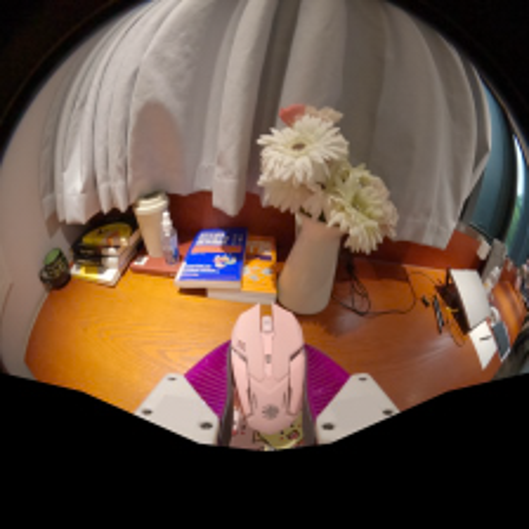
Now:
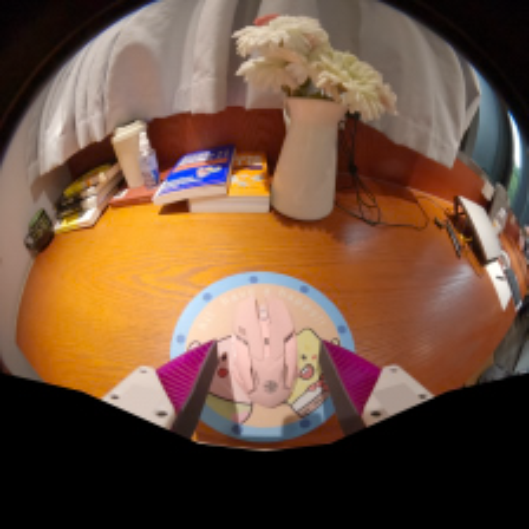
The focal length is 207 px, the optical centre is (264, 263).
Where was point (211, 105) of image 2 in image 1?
[232, 207]
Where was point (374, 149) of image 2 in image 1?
hidden
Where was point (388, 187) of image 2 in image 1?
[383, 269]
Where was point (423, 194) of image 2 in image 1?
[416, 269]
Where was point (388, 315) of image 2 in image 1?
hidden
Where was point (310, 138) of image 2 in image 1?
[316, 251]
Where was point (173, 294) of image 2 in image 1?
hidden
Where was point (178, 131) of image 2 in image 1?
[197, 206]
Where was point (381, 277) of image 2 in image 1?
[361, 364]
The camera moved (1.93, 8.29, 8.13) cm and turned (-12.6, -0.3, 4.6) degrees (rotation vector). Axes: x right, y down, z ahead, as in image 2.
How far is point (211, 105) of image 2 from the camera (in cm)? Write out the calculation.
Same point in image 1: (232, 207)
Lens distortion: too large to triangulate
Depth ≈ 25.0 cm
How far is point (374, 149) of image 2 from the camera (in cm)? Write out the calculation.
Same point in image 1: hidden, so can't triangulate
Depth ≈ 45.6 cm
